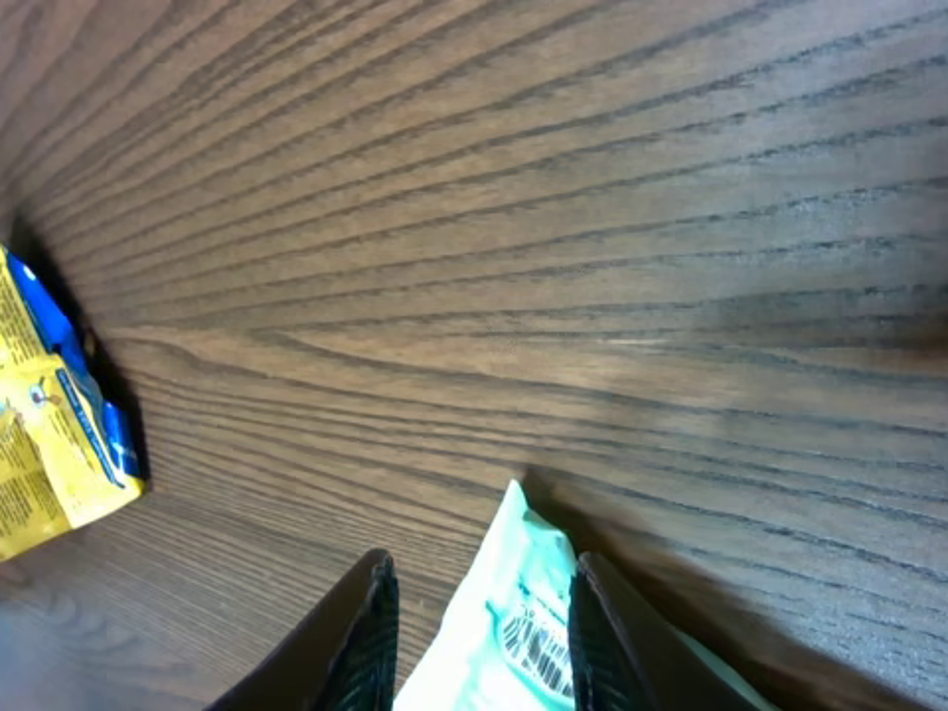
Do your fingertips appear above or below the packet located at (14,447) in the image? below
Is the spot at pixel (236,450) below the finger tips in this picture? no
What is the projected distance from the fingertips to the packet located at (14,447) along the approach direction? about 18 cm
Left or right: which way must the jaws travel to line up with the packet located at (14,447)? left
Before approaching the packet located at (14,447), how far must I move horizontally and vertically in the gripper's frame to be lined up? left 22 cm and down 10 cm
